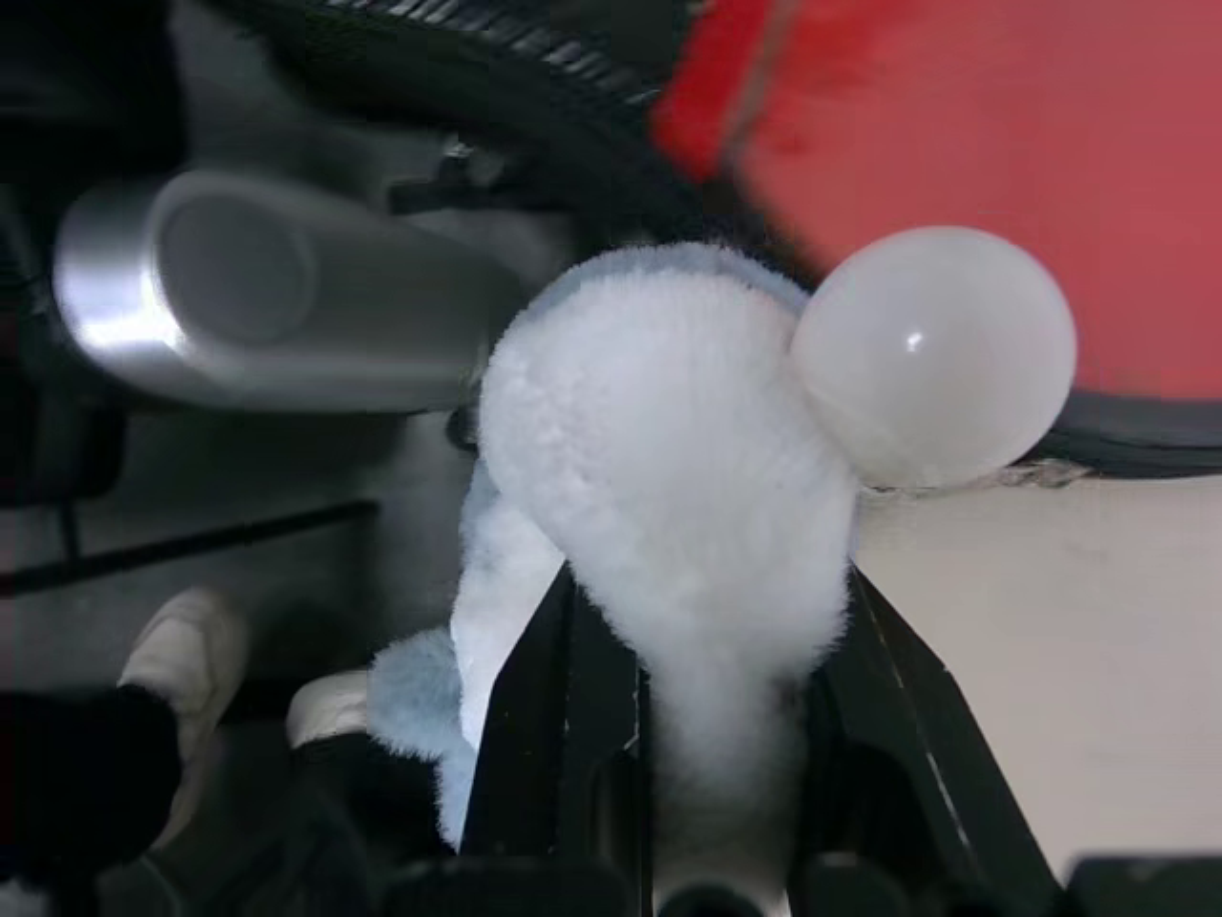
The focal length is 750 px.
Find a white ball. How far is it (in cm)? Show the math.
Pixel: (930, 356)
Opposite edges: (815, 416), (1061, 293)
Apparent size = √((1061 − 815)² + (416 − 293)²) = 275 px
Real size ≈ 2.3 cm
Distance from the camera = focal length × real size / apparent size = 750 × 2.3 / 275 = 6.3 cm
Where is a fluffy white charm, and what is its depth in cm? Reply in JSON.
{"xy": [669, 478], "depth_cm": 6.5}
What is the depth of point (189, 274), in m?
0.24
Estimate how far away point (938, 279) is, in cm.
6.3
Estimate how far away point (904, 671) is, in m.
0.06
